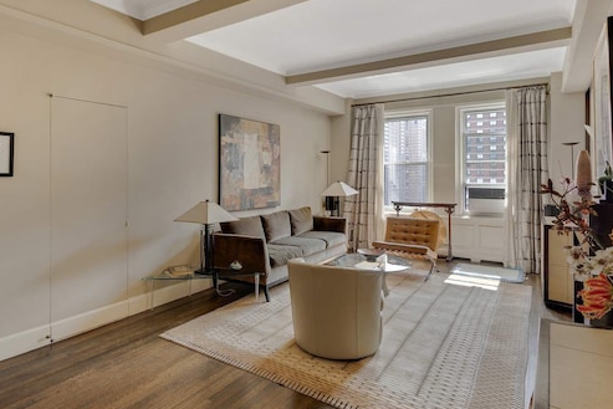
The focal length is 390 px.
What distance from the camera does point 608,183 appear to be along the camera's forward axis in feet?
8.16

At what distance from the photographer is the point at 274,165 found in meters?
5.95

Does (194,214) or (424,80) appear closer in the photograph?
(194,214)

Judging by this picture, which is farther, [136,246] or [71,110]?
[136,246]

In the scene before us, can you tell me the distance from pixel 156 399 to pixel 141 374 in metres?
0.37

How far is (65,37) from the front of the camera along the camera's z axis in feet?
9.78

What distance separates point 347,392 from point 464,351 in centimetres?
119

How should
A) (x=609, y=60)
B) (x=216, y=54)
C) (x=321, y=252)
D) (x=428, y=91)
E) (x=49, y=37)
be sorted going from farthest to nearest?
(x=428, y=91)
(x=321, y=252)
(x=216, y=54)
(x=49, y=37)
(x=609, y=60)

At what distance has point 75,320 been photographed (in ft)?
11.1

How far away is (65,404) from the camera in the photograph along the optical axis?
236cm

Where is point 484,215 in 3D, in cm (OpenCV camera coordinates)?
(282, 17, 653)

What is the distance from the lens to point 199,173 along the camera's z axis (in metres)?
4.66

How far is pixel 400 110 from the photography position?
278 inches

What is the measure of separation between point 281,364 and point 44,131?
106 inches

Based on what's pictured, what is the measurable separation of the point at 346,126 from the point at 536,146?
3.05 meters

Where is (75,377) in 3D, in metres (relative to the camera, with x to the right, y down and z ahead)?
(-1.64, 1.22, 2.68)

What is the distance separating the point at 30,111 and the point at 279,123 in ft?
12.0

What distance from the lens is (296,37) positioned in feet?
13.9

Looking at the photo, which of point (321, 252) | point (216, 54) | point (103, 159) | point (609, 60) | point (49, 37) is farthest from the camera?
point (321, 252)

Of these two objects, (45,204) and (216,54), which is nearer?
(45,204)

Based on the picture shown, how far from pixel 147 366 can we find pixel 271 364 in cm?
93

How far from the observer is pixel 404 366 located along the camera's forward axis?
2.98 metres

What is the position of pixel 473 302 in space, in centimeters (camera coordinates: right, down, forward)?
(178, 105, 444)
